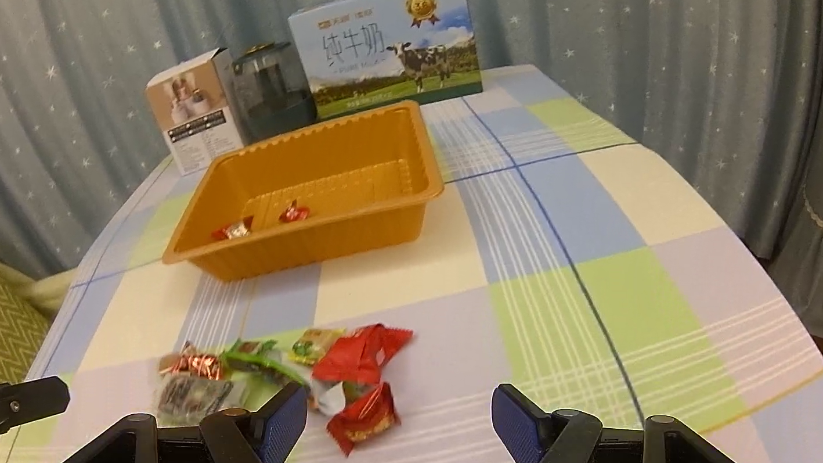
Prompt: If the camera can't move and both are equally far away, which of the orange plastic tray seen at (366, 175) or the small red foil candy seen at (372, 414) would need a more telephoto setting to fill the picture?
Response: the small red foil candy

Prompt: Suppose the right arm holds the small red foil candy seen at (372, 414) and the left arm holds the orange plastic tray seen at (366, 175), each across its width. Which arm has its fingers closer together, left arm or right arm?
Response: right arm

